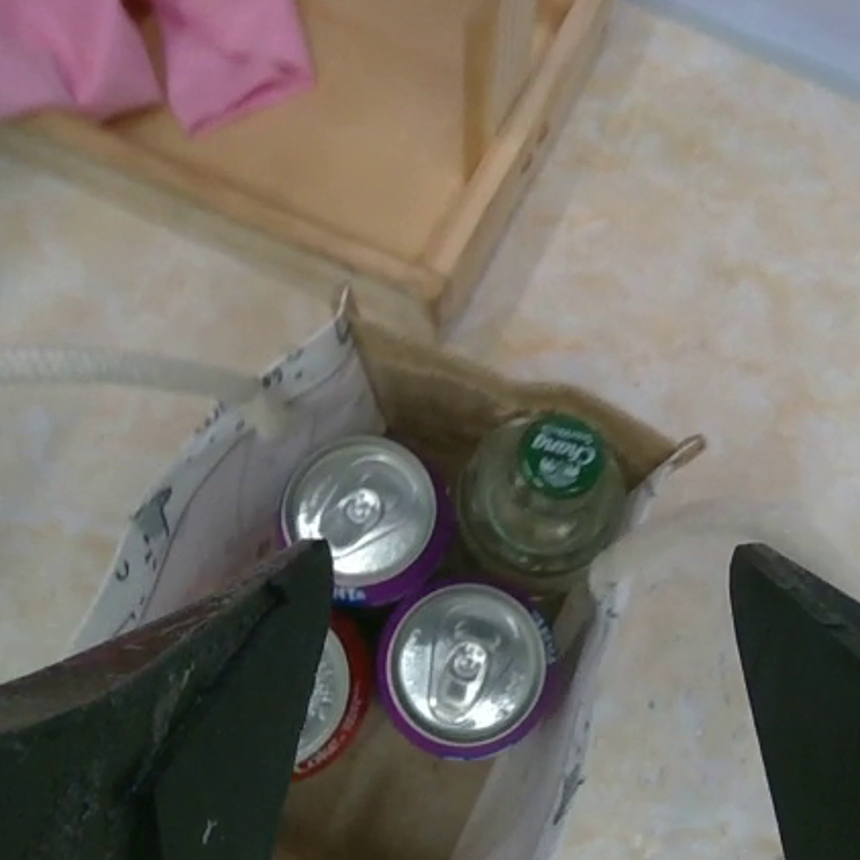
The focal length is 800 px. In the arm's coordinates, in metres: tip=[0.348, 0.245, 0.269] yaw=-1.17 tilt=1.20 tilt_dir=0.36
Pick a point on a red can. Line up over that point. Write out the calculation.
Red can: at (333, 697)
Where the gripper would land: (491, 625)
Error right in the picture ≈ -0.052 m
Error up in the picture ≈ -0.025 m
Picture right, in the arm's axes = (cos(yaw), sin(yaw)) = (cos(-1.17), sin(-1.17)) = (0.390, -0.921)
Picture up, in the arm's axes = (-sin(yaw), cos(yaw)) = (0.921, 0.390)
Move = error right * picture right + error up * picture up = -0.052 * (0.390, -0.921) + (-0.025) * (0.921, 0.390) = (-0.043, 0.038) m
Goal = tip + move = (0.348, 0.245) + (-0.043, 0.038) = (0.305, 0.283) m
Distance to move = sqrt((-0.043)^2 + 0.038^2) = 0.057 m
Lined up to begin with (within 0.02 m)? 0.057 >= 0.02, so no
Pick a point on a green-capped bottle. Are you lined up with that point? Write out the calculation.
Green-capped bottle: at (549, 492)
Where the gripper would land: (491, 625)
Error right in the picture ≈ 0.013 m
Error up in the picture ≈ 0.034 m
Picture right, in the arm's axes = (cos(yaw), sin(yaw)) = (cos(-1.17), sin(-1.17)) = (0.390, -0.921)
Picture up, in the arm's axes = (-sin(yaw), cos(yaw)) = (0.921, 0.390)
Move = error right * picture right + error up * picture up = 0.013 * (0.390, -0.921) + 0.034 * (0.921, 0.390) = (0.036, 0.001) m
Goal = tip + move = (0.348, 0.245) + (0.036, 0.001) = (0.384, 0.246) m
Distance to move = sqrt(0.036^2 + 0.001^2) = 0.036 m
Lined up (within 0.02 m)? 0.036 >= 0.02, so no
